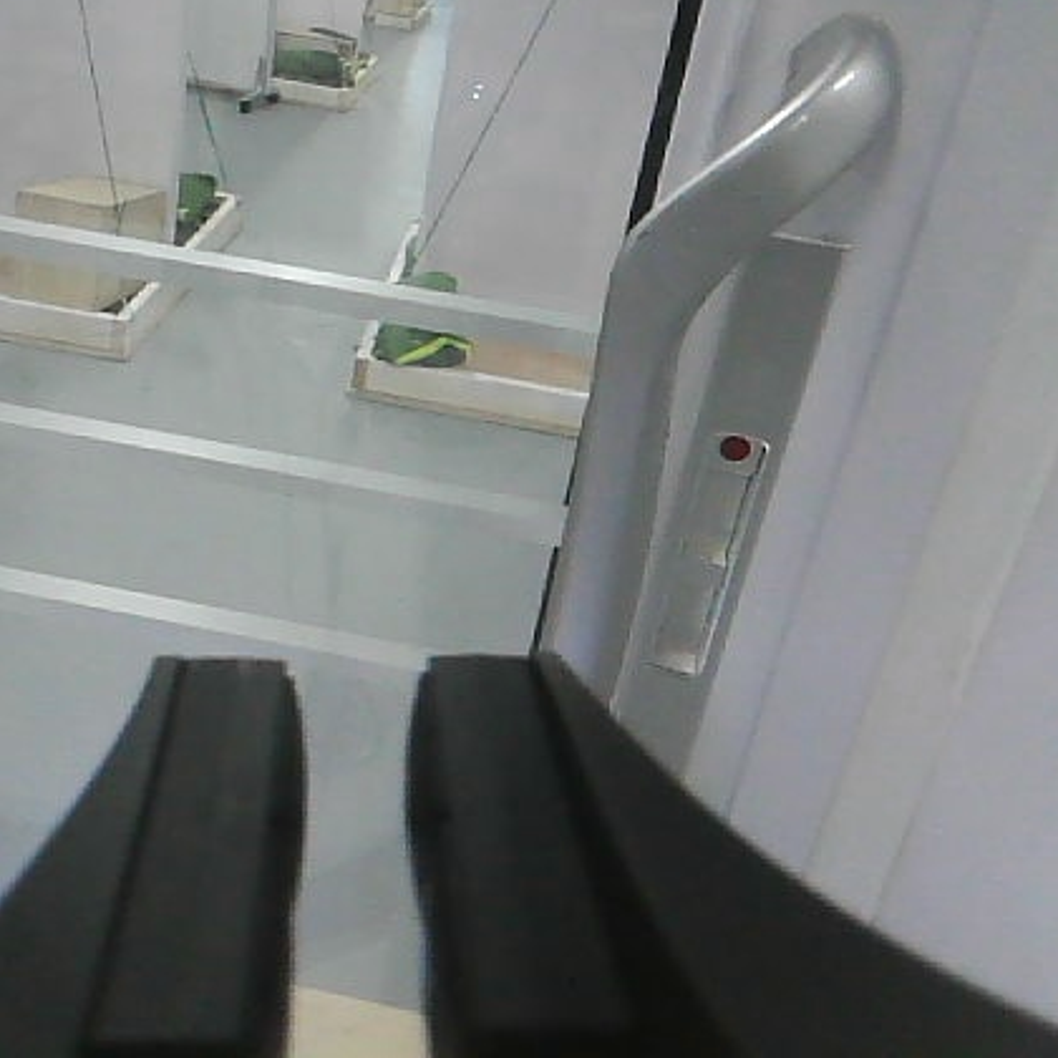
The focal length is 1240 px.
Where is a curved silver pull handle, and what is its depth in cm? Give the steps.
Location: (696, 238)
Edge pixels: (549, 604), (837, 18)
Size in pixels = sqrt((837 - 549)^2 + (604 - 18)^2) = 653 px
Physical size ≈ 17.9 cm
Depth = focal length * physical size / size in pixels = 1240 * 17.9 / 653 = 34.0 cm
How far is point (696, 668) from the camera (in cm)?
38.5
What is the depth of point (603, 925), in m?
0.077
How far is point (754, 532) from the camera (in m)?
0.368
